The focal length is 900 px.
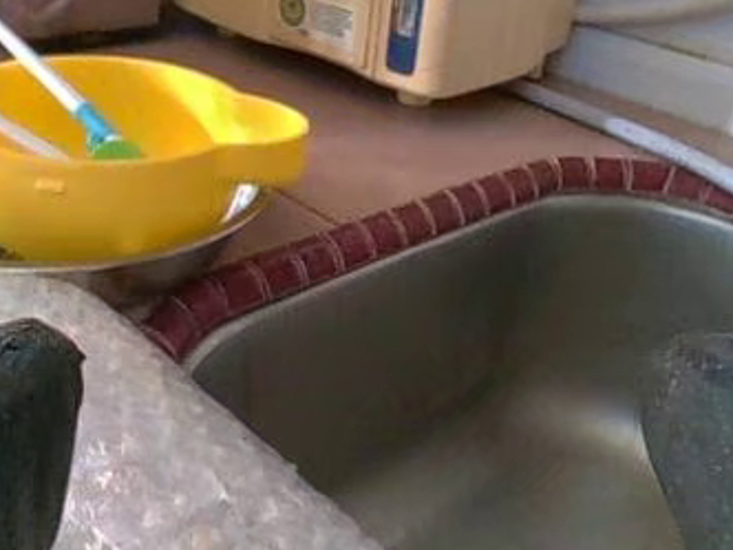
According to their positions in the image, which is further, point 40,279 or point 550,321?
point 550,321

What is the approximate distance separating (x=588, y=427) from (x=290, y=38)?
0.896 feet

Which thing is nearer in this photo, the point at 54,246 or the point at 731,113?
the point at 54,246

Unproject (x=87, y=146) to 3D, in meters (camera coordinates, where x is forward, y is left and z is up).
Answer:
(0.322, 0.104, 0.048)

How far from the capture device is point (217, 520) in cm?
18.7

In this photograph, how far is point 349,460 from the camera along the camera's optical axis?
42.0cm

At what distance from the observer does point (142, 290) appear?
0.290 metres

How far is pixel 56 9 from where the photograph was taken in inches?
20.11

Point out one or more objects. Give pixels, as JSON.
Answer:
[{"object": "bowl", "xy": [104, 153]}]

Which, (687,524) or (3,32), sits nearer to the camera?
(687,524)

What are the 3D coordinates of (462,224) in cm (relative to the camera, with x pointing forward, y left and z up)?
(41.7, -4.3, 2.3)

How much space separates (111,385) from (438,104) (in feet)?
1.091

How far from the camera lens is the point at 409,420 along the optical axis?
44.6cm

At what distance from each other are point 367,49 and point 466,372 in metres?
0.177

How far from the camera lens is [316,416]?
1.266 ft

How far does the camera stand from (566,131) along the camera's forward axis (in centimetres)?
50.1

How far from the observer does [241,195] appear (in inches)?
12.46

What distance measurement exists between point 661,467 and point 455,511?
37.0cm
